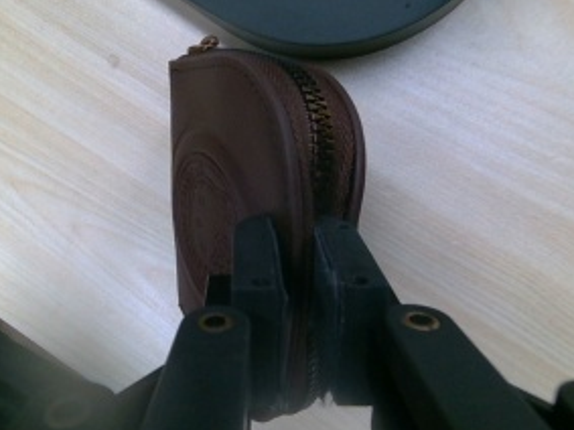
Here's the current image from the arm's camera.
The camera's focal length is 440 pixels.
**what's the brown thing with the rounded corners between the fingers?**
It's a small brown zippered pouch or wallet.

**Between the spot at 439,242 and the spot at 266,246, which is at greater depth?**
The spot at 439,242.

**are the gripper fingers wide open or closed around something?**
closed around something

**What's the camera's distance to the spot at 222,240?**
153 millimeters.

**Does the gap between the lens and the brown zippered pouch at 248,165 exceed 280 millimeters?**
No.

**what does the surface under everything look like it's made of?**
light wood or wood-look laminate

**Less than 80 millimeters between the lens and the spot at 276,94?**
No.

